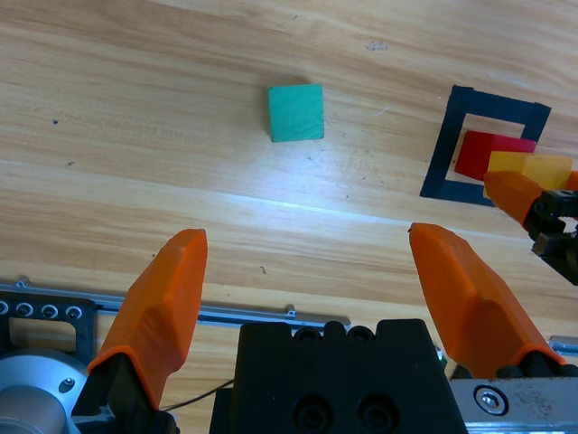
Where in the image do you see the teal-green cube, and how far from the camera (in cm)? (297, 112), 26.5 centimeters
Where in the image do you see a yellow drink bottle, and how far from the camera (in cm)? I can't see the yellow drink bottle here.
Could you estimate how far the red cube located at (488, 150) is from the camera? 29.8 centimeters.
